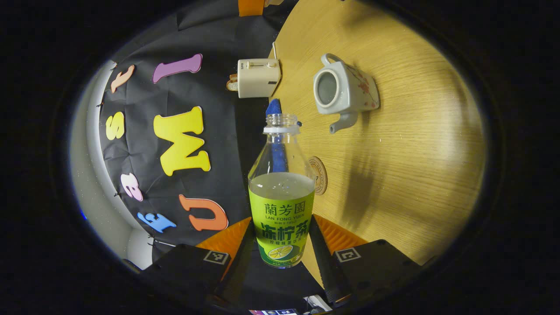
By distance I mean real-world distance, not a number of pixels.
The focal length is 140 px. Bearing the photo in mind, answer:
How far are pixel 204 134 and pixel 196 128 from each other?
0.162 feet

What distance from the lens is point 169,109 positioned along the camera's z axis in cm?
46.9

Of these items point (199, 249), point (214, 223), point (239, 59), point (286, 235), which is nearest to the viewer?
point (199, 249)

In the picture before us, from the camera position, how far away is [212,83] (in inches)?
19.47

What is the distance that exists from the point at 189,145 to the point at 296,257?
2.073ft

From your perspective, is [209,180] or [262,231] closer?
[262,231]

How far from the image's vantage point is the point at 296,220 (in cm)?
10.4

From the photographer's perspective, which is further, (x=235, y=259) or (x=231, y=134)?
(x=231, y=134)

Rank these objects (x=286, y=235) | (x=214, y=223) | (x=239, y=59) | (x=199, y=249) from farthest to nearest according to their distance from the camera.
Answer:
(x=214, y=223)
(x=239, y=59)
(x=286, y=235)
(x=199, y=249)

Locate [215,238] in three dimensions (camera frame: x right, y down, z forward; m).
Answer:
(-0.052, 0.072, 0.089)

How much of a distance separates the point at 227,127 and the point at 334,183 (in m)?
0.50

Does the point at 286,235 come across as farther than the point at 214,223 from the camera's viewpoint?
No

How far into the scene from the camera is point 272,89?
0.45m

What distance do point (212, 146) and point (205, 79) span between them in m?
0.37

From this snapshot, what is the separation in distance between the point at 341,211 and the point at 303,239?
0.500ft

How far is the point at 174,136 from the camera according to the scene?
51.0cm

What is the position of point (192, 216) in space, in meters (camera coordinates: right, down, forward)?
(-0.505, 0.368, 0.643)

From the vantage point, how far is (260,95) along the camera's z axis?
0.49m

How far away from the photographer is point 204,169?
0.58 meters

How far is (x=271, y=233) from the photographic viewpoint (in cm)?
10.5

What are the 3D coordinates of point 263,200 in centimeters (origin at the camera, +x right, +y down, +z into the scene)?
(-1.2, 3.4, 10.1)

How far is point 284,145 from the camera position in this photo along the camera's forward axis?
0.11 m

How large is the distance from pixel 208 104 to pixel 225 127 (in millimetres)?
153
